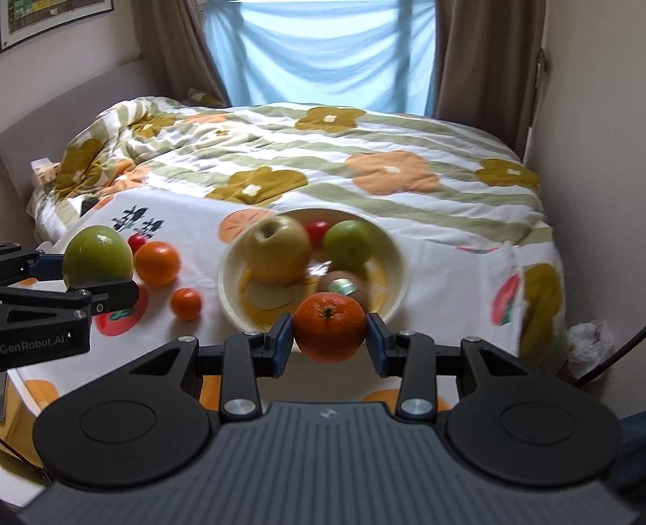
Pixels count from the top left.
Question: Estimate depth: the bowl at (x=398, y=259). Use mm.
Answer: 315mm

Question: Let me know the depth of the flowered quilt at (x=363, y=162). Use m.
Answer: 0.895m

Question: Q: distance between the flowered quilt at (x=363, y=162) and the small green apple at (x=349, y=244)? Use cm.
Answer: 64.5cm

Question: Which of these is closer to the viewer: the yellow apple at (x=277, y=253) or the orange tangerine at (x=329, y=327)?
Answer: The orange tangerine

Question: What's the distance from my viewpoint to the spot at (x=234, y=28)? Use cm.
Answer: 132.3cm

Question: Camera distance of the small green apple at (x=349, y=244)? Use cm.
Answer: 31.2cm

